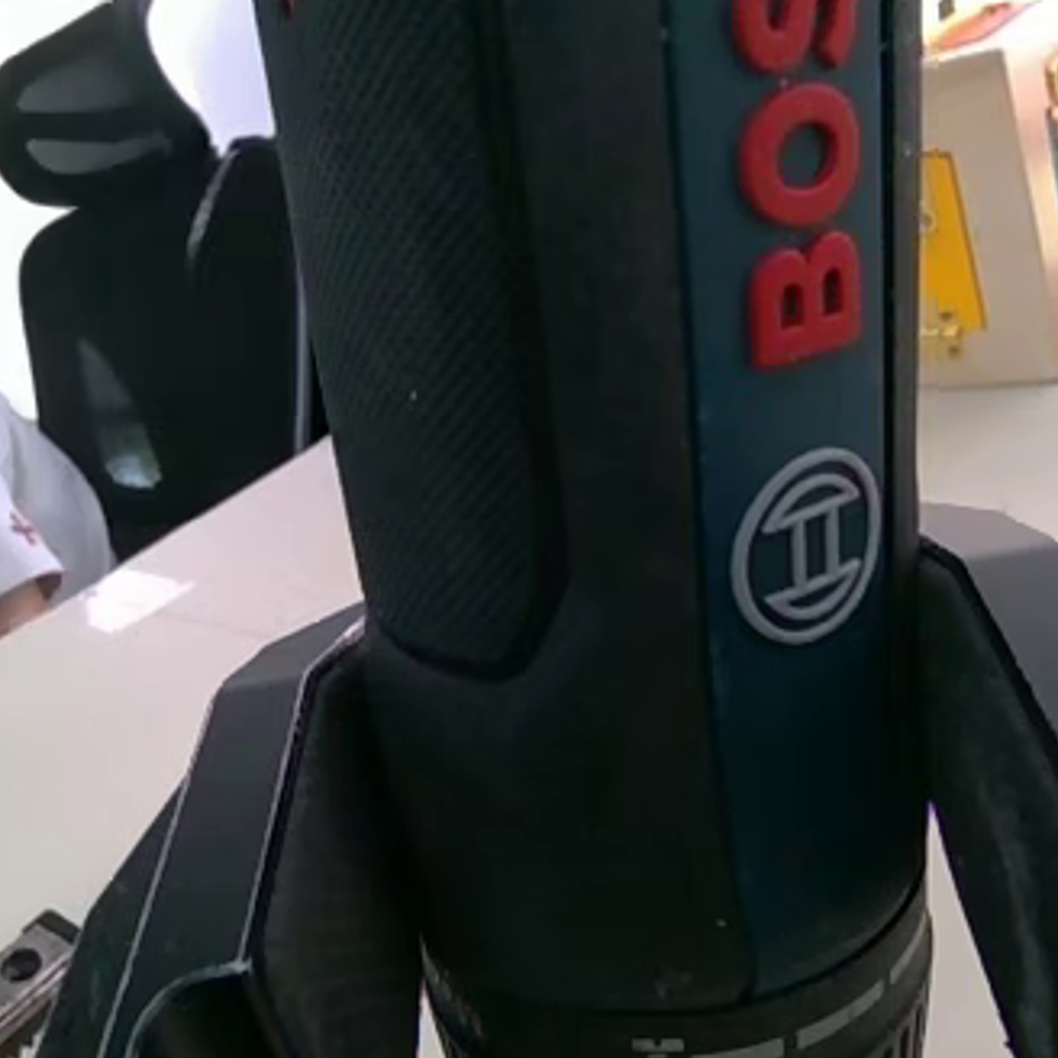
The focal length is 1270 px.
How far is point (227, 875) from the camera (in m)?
0.066
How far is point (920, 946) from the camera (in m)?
0.088
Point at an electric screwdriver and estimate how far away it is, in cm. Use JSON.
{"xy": [595, 40], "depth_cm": 5.9}
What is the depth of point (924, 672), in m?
0.080
